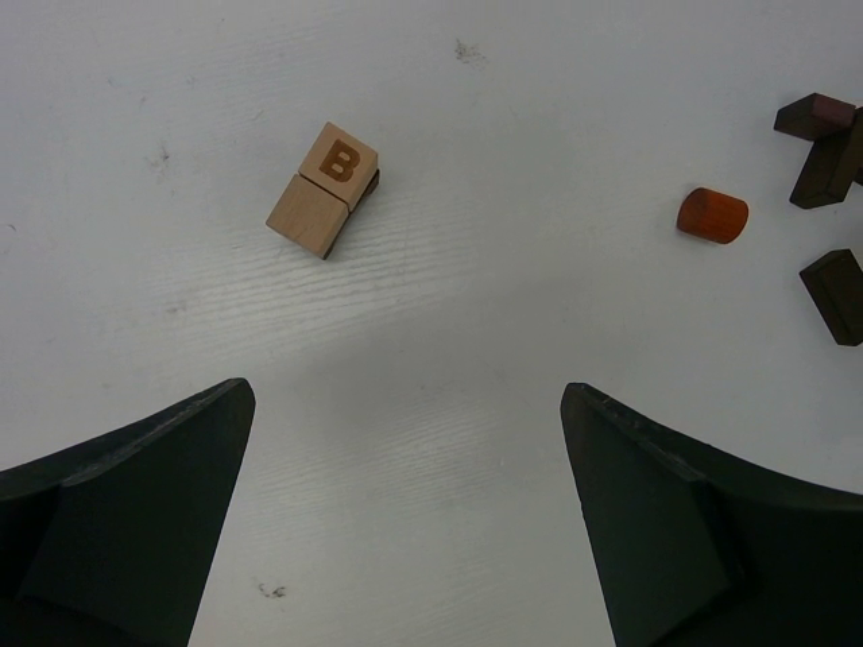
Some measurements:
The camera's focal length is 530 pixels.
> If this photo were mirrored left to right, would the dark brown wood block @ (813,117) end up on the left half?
yes
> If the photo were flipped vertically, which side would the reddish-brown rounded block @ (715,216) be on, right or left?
right
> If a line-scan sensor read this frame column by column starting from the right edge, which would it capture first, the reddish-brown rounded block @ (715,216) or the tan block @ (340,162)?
the reddish-brown rounded block
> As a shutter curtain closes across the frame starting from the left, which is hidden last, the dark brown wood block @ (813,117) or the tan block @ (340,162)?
the dark brown wood block
